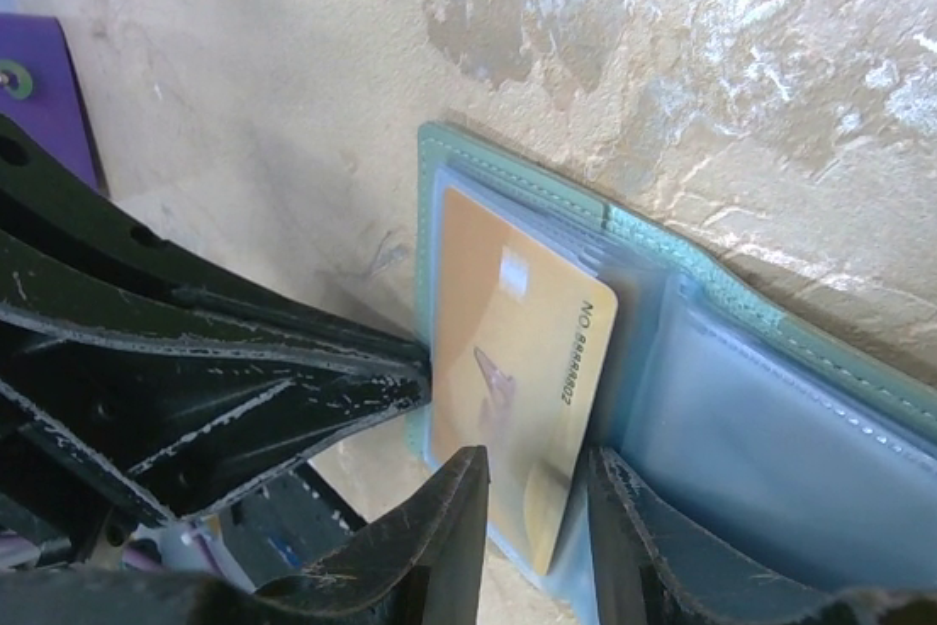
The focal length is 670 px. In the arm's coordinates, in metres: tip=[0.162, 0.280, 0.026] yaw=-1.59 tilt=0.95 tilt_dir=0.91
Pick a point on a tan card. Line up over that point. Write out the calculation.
Tan card: at (518, 364)
Going straight down, the gripper lands at: (554, 453)
Error right in the image ≈ -0.011 m
Error up in the image ≈ 0.019 m
Image right, in the arm's axes = (cos(yaw), sin(yaw)) = (cos(-1.59), sin(-1.59)) = (-0.019, -1.000)
Image up, in the arm's axes = (-sin(yaw), cos(yaw)) = (1.000, -0.019)
Move = error right × image right + error up × image up = -0.011 × (-0.019, -1.000) + 0.019 × (1.000, -0.019) = (0.019, 0.011) m
New position = tip + move = (0.162, 0.280) + (0.019, 0.011) = (0.181, 0.291) m
Distance to move = √(0.019² + 0.011²) = 0.022 m
Lined up before the move (within 0.02 m)? 0.022 ≥ 0.02, so no
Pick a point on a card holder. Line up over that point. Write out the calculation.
Card holder: at (798, 457)
Going straight down, the gripper lands at: (554, 453)
Error right in the image ≈ 0.055 m
Error up in the image ≈ 0.018 m
Image right, in the arm's axes = (cos(yaw), sin(yaw)) = (cos(-1.59), sin(-1.59)) = (-0.019, -1.000)
Image up, in the arm's axes = (-sin(yaw), cos(yaw)) = (1.000, -0.019)
Move = error right × image right + error up × image up = 0.055 × (-0.019, -1.000) + 0.018 × (1.000, -0.019) = (0.017, -0.055) m
New position = tip + move = (0.162, 0.280) + (0.017, -0.055) = (0.179, 0.225) m
Distance to move = √(0.017² + (-0.055)²) = 0.058 m
Lined up before the move (within 0.02 m)? 0.058 ≥ 0.02, so no
